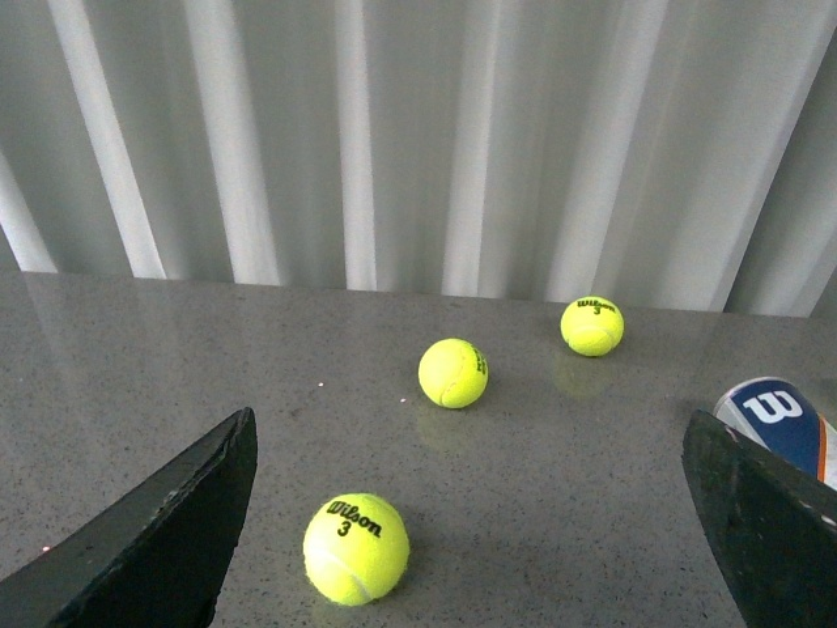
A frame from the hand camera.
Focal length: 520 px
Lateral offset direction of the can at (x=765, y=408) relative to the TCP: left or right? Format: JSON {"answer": "right"}
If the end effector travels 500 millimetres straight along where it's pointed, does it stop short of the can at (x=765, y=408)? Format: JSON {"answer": false}
